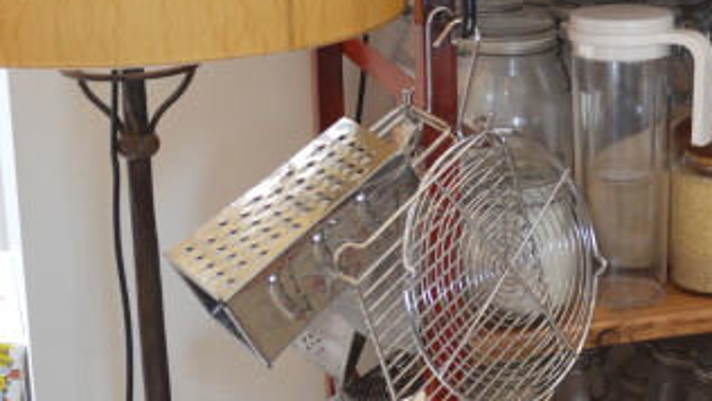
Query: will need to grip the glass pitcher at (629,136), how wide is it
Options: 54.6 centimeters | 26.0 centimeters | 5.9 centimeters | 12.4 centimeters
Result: 12.4 centimeters
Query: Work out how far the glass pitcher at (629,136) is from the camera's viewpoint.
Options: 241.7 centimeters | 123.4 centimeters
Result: 241.7 centimeters
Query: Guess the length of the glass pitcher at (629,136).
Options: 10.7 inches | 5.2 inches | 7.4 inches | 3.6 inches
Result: 10.7 inches
